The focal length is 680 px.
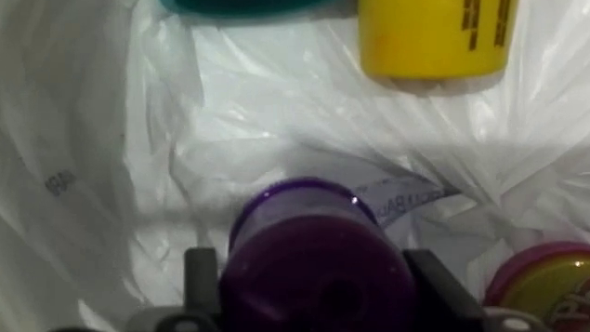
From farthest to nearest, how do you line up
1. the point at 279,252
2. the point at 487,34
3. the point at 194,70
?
the point at 194,70, the point at 487,34, the point at 279,252

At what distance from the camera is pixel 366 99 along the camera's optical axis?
0.209m

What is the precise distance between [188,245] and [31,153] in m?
0.055

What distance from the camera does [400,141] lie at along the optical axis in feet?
0.690

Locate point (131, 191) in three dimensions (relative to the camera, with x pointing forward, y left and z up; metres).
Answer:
(0.203, 0.050, -0.008)

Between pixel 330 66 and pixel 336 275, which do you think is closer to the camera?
pixel 336 275

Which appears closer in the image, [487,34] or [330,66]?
[487,34]

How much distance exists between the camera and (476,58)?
17.9 centimetres

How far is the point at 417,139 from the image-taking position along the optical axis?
0.210 m

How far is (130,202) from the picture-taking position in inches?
8.01

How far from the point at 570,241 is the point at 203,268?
126 mm

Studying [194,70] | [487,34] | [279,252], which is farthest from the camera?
[194,70]

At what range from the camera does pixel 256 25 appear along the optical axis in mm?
204

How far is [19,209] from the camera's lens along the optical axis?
0.180 meters

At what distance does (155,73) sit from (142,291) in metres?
0.067

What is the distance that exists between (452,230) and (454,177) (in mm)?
17

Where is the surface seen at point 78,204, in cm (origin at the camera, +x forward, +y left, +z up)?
(19.9, 6.5, -1.1)

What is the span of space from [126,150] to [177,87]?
0.079 ft

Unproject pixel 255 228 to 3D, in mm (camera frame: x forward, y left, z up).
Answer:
(158, 9, -14)

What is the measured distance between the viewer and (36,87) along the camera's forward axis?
0.196 metres

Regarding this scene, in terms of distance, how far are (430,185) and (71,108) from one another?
11.0cm

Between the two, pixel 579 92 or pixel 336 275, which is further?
pixel 579 92

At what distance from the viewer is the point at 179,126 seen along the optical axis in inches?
7.96
